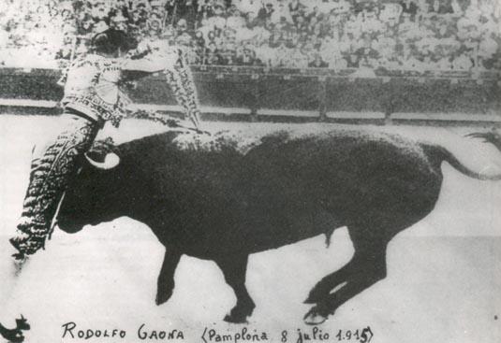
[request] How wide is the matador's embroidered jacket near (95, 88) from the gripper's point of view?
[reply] The physical width of the matador's embroidered jacket near (95, 88) comes out to 47 cm.
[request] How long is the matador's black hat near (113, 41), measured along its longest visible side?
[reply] The overall length of the matador's black hat near (113, 41) works out to 29 cm.
